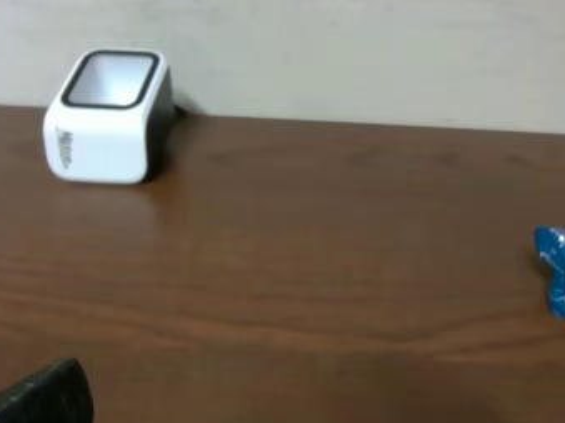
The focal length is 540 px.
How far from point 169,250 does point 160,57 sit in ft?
0.672

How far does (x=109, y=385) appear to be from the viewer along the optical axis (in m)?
0.309

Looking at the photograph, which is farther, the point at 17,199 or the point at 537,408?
the point at 17,199

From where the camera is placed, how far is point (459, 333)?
33.0cm

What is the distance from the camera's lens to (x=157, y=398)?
30.0cm

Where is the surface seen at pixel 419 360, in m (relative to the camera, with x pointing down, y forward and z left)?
(0.088, 0.313, -0.081)

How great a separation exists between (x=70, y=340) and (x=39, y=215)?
6.15 inches

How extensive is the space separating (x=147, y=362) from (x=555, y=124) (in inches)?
19.58

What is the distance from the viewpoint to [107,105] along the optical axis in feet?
1.558

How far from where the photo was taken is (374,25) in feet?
1.804

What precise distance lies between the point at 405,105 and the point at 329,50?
10.4 cm

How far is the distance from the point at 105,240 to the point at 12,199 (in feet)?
0.365

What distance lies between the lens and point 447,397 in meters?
0.290

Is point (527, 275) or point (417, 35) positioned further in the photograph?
point (417, 35)

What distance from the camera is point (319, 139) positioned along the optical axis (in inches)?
22.60

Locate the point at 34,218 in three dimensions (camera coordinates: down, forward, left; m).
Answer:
(0.006, 0.455, 0.195)

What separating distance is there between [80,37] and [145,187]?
21.7cm

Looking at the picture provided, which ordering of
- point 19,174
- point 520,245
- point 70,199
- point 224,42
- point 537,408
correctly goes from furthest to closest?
point 224,42
point 19,174
point 70,199
point 520,245
point 537,408

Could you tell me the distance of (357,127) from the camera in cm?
59.9

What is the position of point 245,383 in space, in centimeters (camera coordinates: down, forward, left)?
(9.5, 30.6, 1.9)

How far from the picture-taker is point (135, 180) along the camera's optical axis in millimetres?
487

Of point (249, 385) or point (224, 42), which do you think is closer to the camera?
point (249, 385)

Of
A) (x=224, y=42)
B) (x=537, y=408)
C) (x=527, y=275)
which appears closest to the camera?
(x=537, y=408)
